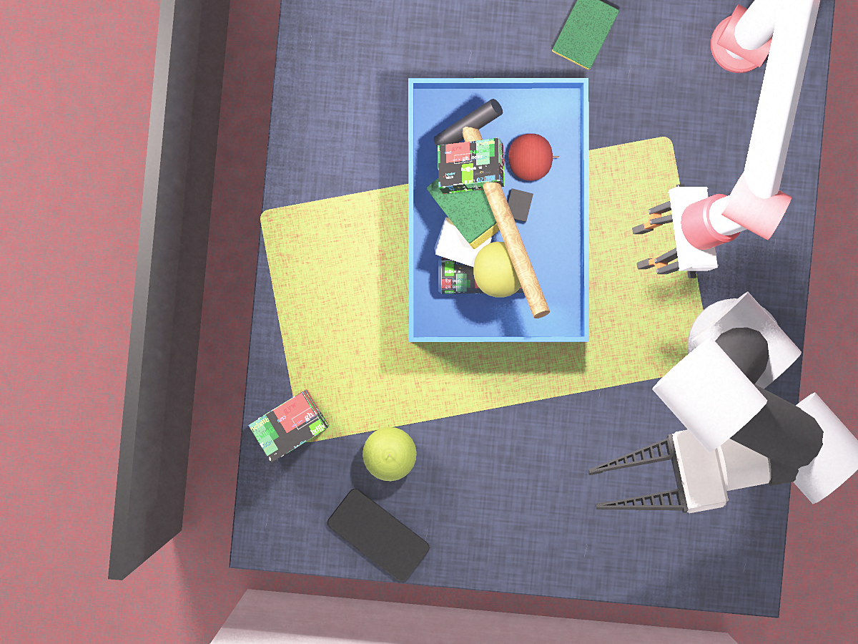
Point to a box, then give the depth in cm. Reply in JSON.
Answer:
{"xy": [470, 165], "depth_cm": 479.3}

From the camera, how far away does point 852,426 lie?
5.783 meters

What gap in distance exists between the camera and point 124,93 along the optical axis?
578.3cm

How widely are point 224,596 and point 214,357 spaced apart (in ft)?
1.361

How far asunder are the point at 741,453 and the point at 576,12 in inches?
28.61

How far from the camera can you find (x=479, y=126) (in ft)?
15.779

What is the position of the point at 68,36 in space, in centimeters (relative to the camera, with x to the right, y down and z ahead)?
(-62.6, -49.5, 578.3)

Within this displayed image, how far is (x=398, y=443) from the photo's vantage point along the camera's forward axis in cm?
485.6

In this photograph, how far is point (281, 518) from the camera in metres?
4.924

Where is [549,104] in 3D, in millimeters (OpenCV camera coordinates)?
(178, -321, 4921)

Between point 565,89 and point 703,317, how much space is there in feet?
1.294

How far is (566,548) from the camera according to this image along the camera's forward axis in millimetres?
4924

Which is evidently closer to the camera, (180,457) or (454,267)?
(454,267)

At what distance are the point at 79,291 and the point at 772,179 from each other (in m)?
1.795

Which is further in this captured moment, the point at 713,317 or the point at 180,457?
the point at 180,457

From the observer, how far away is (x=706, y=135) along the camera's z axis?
16.156 feet

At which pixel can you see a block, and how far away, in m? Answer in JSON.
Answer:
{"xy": [520, 204], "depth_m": 4.892}

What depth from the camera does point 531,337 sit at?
15.759 feet

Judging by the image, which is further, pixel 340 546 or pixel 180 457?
pixel 180 457
